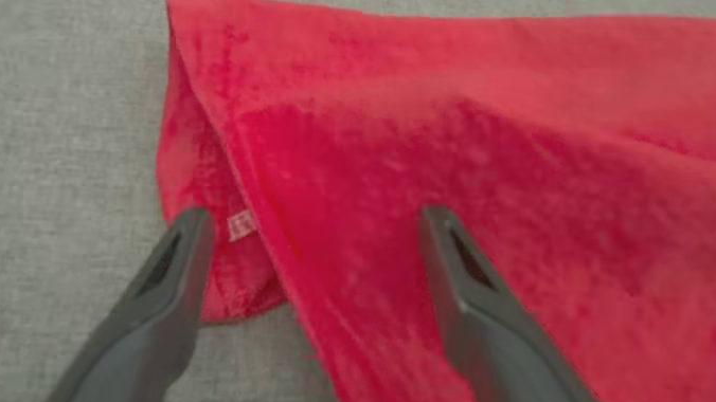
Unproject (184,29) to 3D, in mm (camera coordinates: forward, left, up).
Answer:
(135, 47, 46)

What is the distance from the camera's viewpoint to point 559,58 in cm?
15.1

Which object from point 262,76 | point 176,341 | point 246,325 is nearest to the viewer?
point 176,341

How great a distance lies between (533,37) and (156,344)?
133 millimetres

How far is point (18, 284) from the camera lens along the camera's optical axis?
10.9cm

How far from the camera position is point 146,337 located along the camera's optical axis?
0.237ft

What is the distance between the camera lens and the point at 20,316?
10.6cm

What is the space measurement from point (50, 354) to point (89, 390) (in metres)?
0.05

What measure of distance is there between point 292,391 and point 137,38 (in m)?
0.11

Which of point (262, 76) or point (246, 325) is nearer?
point (246, 325)

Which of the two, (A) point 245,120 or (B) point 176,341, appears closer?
(B) point 176,341

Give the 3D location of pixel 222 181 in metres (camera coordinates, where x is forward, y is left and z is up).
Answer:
(0.126, 0.033, 0.005)

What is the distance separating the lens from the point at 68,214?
4.68 inches

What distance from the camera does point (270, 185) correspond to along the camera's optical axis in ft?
0.39

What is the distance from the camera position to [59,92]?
0.14m

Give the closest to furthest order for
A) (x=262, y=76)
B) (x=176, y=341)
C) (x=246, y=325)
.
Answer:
1. (x=176, y=341)
2. (x=246, y=325)
3. (x=262, y=76)

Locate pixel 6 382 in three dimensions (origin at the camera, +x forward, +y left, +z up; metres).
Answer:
(0.100, 0.070, -0.037)

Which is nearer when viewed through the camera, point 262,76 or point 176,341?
point 176,341

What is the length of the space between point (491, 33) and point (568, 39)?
0.073 feet

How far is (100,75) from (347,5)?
0.09 metres

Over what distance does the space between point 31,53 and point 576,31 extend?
0.520 feet

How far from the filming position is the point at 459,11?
193 mm

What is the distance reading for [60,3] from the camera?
0.499 feet
